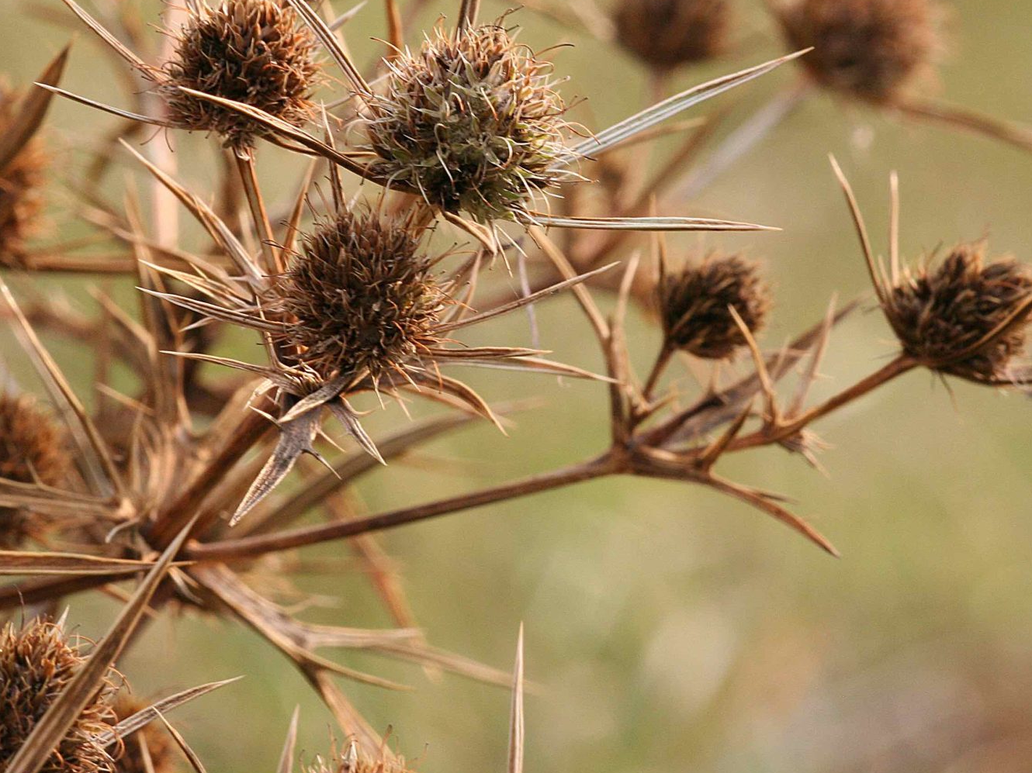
Determine the physical width of the bristly floret near (x=469, y=125). (Unit: centimetres) Leave out the unit.

1.3

Measure the straight-line distance from the brown seed head near (x=15, y=709) to the bristly floret near (x=469, y=125). (Unit: centimetres) Leave out the unit.

4.6

